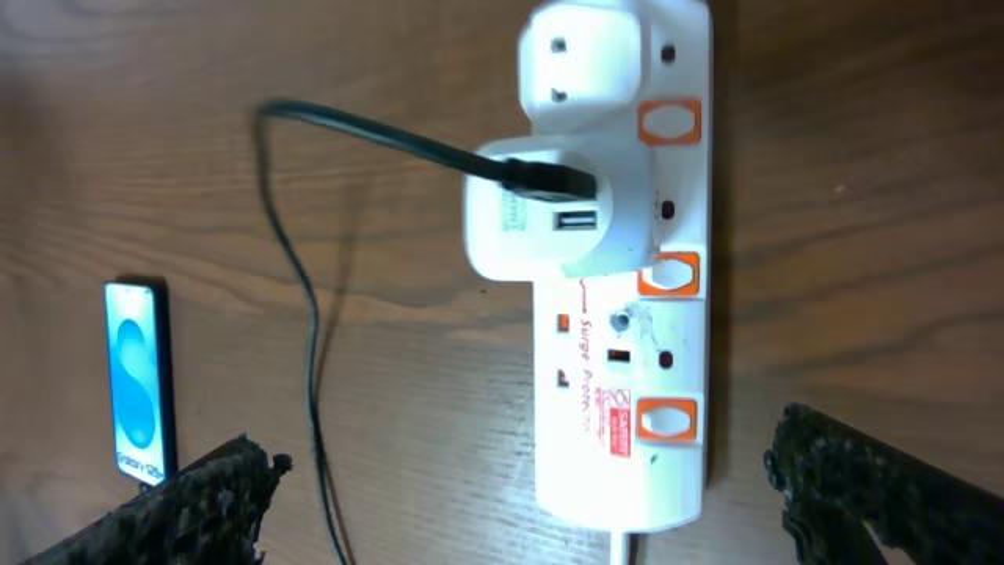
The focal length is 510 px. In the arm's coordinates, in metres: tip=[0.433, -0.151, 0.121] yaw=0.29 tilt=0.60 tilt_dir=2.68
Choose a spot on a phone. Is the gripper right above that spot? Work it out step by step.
Phone: pixel (137, 295)
Going straight down, the gripper lands at: (627, 365)
Offset right in the image ~ -0.373 m
Offset up in the image ~ 0.014 m
Image right, in the arm's axes = (cos(yaw), sin(yaw)) = (cos(0.29), sin(0.29)) = (0.958, 0.286)
Image up, in the arm's axes = (-sin(yaw), cos(yaw)) = (-0.286, 0.958)
Move = offset right * image right + offset up * image up = -0.373 * (0.958, 0.286) + 0.014 * (-0.286, 0.958) = (-0.361, -0.093) m
Target = tip + move = (0.433, -0.151) + (-0.361, -0.093) = (0.072, -0.244) m
Distance to move = sqrt((-0.361)**2 + (-0.093)**2) = 0.373 m
Lined up (within 0.02 m)? 0.373 >= 0.02, so no
